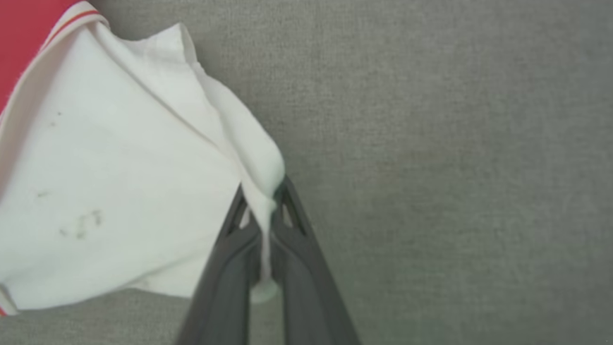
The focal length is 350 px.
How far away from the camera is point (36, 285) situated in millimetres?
141

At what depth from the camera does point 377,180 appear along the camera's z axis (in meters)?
0.16

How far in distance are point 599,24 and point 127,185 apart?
0.25 metres

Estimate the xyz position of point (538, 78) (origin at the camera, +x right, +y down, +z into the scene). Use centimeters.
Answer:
(11.0, -4.5, 17.4)

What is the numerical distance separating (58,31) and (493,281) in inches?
9.68

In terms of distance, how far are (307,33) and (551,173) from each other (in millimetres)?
131

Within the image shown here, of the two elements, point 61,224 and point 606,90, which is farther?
point 606,90

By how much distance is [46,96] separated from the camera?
0.16 meters

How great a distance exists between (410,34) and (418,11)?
15mm

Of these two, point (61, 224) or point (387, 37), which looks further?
point (387, 37)

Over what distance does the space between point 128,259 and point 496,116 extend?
0.585 ft

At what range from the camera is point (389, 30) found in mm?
181

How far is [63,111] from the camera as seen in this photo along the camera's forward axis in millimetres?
157

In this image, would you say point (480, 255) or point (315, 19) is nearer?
point (480, 255)

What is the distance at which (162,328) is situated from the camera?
0.14 meters

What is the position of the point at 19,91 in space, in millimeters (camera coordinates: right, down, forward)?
(-146, -41, 155)

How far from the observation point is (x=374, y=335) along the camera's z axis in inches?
5.74

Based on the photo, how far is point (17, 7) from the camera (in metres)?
0.19

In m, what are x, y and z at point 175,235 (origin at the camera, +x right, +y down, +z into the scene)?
(-0.054, 0.026, 0.137)

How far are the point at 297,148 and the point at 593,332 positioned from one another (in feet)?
0.47

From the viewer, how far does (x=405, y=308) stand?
14.8 cm
